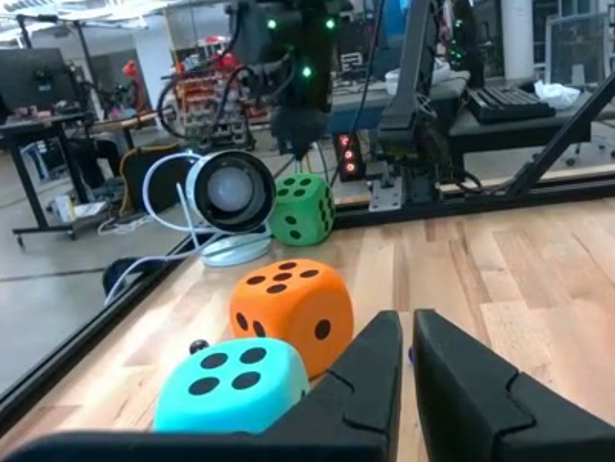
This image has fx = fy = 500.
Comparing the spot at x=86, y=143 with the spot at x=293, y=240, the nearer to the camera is the spot at x=293, y=240.
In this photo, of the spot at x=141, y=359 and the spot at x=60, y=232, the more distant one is the spot at x=60, y=232.
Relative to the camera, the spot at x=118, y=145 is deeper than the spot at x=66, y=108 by 1.0 m.
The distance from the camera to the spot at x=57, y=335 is 2.6 m.
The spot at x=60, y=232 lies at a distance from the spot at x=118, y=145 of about 1.1 m.
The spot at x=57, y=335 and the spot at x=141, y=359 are 2.4 m apart.
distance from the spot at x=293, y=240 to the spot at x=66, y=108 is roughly 3.8 m
